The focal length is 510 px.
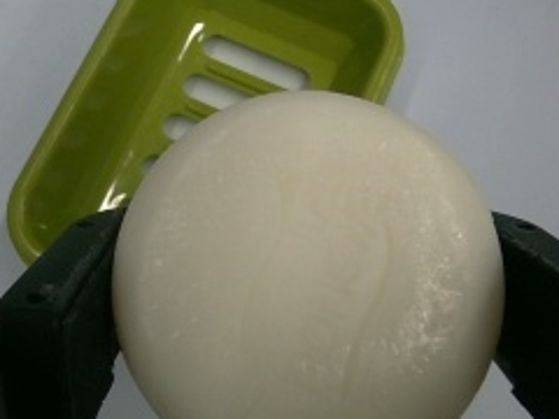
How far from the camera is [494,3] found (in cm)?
21.9

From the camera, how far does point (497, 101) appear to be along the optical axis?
0.210 metres

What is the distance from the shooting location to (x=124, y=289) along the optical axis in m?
0.075

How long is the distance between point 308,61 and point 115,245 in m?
0.134

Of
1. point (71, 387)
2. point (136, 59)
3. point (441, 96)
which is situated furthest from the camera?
point (441, 96)

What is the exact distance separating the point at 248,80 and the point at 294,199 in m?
0.124

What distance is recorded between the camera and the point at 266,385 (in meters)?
0.071

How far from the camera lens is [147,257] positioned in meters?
0.074

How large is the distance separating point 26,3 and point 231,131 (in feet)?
0.566

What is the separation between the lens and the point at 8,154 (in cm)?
18.8

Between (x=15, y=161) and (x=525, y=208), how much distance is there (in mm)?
198

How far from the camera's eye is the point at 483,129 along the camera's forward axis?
207 mm

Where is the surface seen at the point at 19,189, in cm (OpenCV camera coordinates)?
(-7.7, -0.6, 14.6)

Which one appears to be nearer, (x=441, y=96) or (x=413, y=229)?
(x=413, y=229)

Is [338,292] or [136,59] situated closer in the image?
[338,292]

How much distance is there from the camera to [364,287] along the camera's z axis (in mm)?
73

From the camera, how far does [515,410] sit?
18.5 cm

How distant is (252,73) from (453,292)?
14.0cm

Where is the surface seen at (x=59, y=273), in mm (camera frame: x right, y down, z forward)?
(-32, 9, 72)

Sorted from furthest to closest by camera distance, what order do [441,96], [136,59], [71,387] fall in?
[441,96], [136,59], [71,387]

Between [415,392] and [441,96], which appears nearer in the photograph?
[415,392]

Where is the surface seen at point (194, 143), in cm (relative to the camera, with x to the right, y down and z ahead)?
(-1.4, -1.1, 8.0)

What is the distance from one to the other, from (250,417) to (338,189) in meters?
0.035
